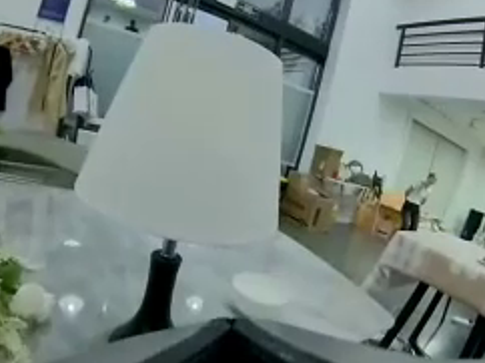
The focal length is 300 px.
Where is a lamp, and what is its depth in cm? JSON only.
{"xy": [183, 161], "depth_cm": 24.2}
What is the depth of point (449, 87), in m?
3.748
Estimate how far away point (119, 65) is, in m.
3.291
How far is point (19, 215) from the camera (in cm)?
59.2
